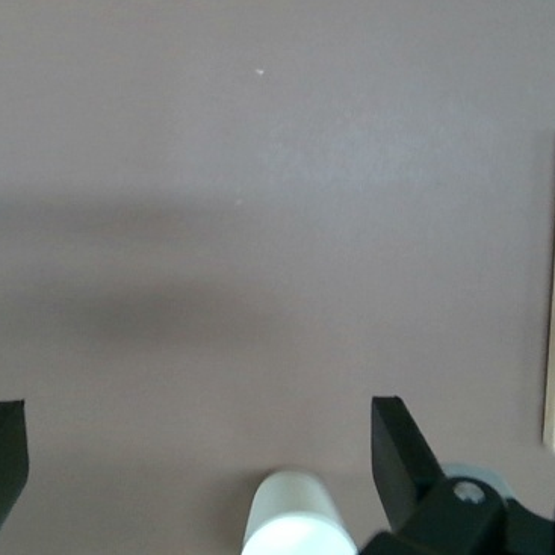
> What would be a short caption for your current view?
White cylindrical object near black gripper fingers
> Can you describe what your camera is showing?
I see a mostly bare, greyish surface with soft shadows, a white cylindrical object at the bottom between my black gripper fingers, and a pale strip at the right edge.
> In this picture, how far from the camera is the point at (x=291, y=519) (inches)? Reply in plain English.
Somewhere near 14.5 inches.
